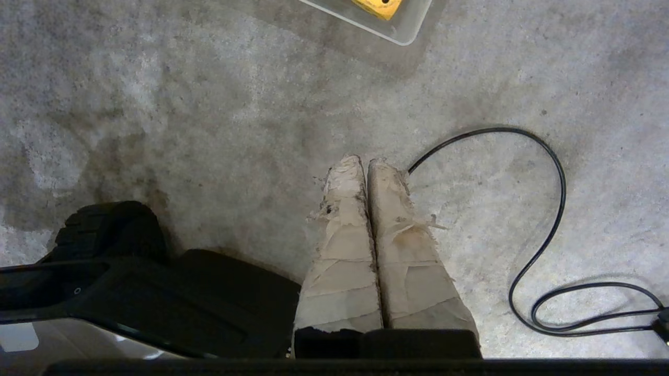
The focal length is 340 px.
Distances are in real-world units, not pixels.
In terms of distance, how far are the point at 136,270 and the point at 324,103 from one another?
28.2 cm

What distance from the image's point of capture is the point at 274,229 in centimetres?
51.3

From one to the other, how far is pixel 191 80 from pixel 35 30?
193 mm

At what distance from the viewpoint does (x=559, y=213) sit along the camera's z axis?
477 millimetres

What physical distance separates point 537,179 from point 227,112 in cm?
43.4

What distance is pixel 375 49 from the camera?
404 millimetres

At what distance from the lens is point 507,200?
0.479m

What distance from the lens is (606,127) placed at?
0.436 meters

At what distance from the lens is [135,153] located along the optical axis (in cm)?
47.1

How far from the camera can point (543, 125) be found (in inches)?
17.11

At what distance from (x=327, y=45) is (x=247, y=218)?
27.0cm

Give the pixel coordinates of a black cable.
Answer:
(557, 220)

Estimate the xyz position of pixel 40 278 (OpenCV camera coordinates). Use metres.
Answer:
(-0.274, 0.082, 0.310)

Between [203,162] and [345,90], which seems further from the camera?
[203,162]

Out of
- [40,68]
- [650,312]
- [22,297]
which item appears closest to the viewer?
[22,297]

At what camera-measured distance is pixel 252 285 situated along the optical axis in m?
0.466

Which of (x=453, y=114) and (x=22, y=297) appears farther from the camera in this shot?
(x=453, y=114)

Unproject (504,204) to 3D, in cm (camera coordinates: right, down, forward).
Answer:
(24.4, 2.0, 48.2)
